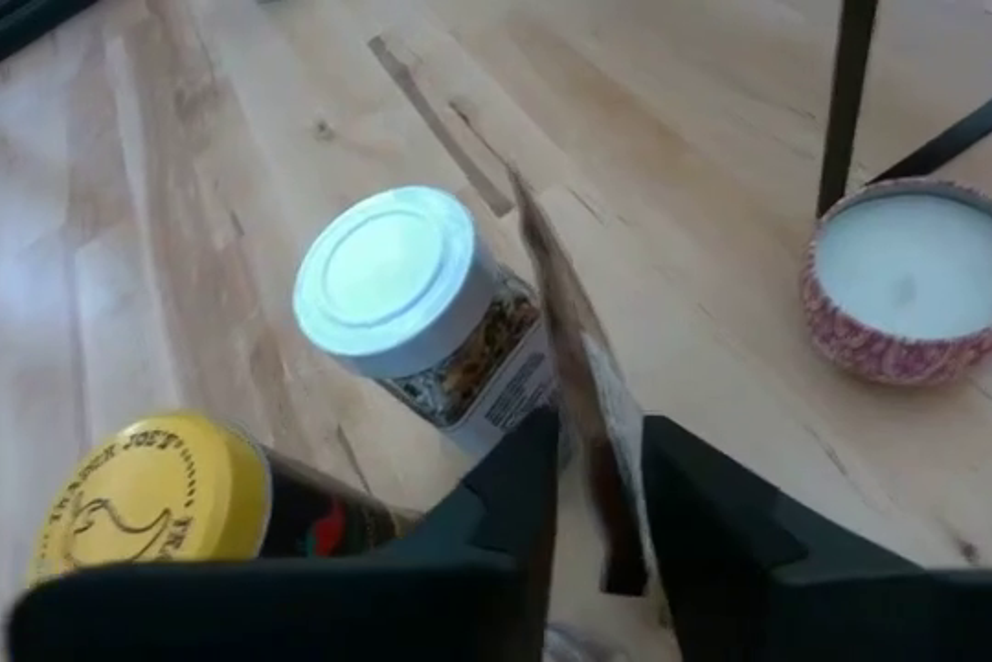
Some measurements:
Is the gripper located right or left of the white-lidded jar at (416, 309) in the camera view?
Right.
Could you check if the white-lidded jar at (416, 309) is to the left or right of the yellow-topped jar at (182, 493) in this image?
Right.
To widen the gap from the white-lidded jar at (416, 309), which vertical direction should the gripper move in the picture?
Down.
